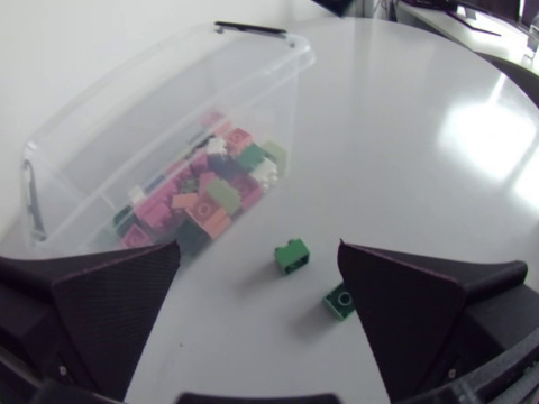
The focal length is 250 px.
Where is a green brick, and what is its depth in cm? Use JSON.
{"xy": [292, 256], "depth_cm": 24.0}
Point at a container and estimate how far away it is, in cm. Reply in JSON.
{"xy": [157, 157], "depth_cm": 14.6}
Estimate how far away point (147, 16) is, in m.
0.436
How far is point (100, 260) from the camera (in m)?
0.063
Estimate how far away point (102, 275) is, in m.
0.057
